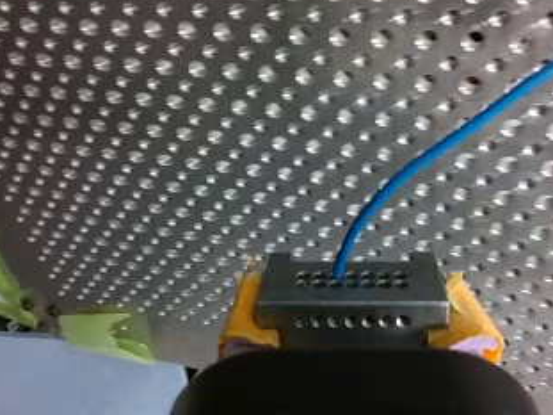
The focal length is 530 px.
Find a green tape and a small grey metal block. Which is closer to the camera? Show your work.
Green tape: at (111, 333), depth ≈ 44.7 cm
Small grey metal block: at (372, 310), depth ≈ 11.5 cm
Compare the depths: 11.5 < 44.7
Closer: small grey metal block
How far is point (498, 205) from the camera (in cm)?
27.8
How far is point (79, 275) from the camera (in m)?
0.44
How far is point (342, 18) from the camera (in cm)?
24.2
